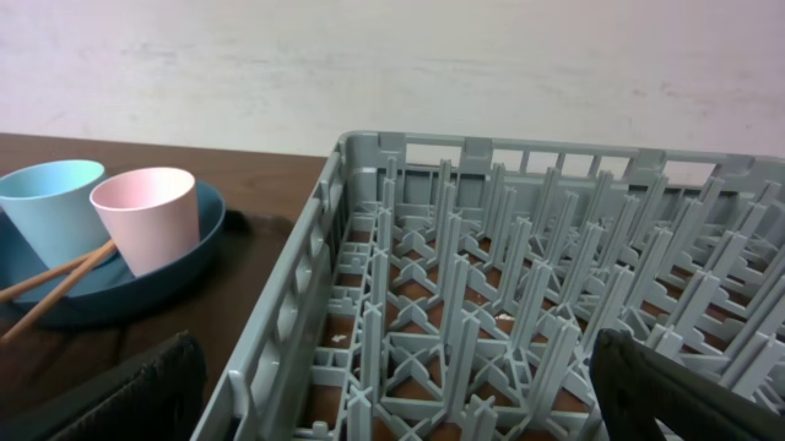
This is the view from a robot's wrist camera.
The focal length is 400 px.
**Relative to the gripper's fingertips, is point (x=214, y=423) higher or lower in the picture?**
lower

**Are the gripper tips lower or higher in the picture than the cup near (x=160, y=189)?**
lower

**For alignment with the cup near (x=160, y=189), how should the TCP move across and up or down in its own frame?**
left 20.5 cm / down 5.1 cm

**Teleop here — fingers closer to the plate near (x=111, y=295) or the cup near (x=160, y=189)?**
the plate

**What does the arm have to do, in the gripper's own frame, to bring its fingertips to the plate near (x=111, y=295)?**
left 20.1 cm / down 9.7 cm / forward 16.2 cm

